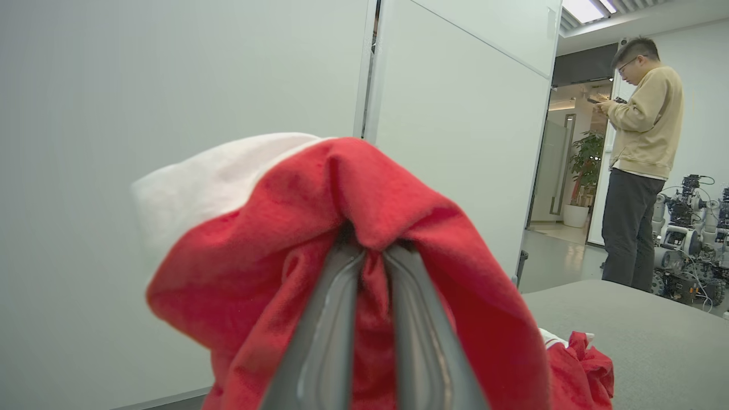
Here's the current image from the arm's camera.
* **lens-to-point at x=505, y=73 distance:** 43.5 in
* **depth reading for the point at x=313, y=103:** 28.9 in
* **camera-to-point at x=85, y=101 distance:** 19.2 in
